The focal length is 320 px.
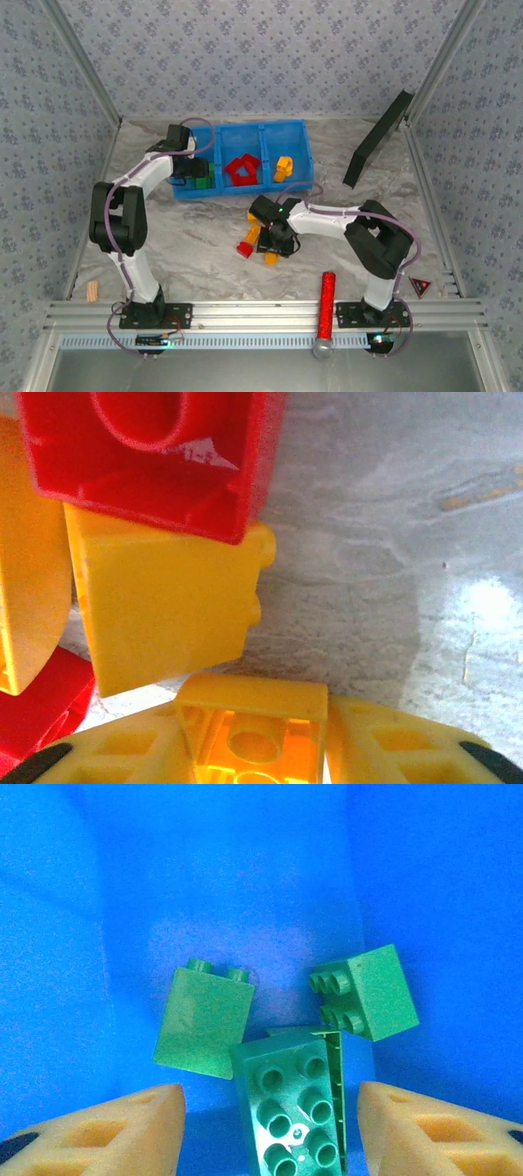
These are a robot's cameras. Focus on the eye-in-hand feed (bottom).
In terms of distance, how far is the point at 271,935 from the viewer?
0.159 meters

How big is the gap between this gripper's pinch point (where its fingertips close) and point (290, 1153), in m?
0.034

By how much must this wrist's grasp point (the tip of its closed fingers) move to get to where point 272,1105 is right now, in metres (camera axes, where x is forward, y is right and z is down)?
(0.017, 0.001, 0.008)

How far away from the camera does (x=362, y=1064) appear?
0.163m

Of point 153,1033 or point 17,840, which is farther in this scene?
point 153,1033

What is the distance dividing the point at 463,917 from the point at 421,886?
2.4 centimetres

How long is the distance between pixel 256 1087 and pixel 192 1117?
62 mm

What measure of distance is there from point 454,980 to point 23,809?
14.6 cm

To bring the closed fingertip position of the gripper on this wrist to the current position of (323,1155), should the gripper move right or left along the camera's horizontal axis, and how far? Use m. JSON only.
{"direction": "right", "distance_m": 0.020}

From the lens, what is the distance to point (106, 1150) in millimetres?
58

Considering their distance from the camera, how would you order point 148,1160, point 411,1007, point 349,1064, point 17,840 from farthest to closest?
point 349,1064 → point 411,1007 → point 17,840 → point 148,1160

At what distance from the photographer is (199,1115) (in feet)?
0.506

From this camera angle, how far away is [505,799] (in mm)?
79

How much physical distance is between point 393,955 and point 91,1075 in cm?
12.4

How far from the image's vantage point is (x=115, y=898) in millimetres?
150

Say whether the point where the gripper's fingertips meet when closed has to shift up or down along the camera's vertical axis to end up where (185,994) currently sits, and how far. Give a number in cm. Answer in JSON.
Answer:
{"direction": "up", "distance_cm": 3.0}

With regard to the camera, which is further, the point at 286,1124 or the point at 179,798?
the point at 179,798

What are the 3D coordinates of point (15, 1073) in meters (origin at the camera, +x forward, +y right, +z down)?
(0.084, -0.066, 0.025)

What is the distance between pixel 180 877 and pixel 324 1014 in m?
0.096

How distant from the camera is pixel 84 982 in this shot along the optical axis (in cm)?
12.8

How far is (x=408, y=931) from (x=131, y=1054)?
133 millimetres

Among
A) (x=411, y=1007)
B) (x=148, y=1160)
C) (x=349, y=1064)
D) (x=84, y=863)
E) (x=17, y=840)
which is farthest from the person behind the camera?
(x=349, y=1064)

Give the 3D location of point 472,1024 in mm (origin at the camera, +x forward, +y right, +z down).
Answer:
(96, 63, 13)

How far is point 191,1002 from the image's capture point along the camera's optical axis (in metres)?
0.123

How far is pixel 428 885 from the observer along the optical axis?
110 mm

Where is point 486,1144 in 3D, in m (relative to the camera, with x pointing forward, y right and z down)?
(0.058, 0.040, 0.030)

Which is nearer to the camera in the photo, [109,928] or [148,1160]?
[148,1160]
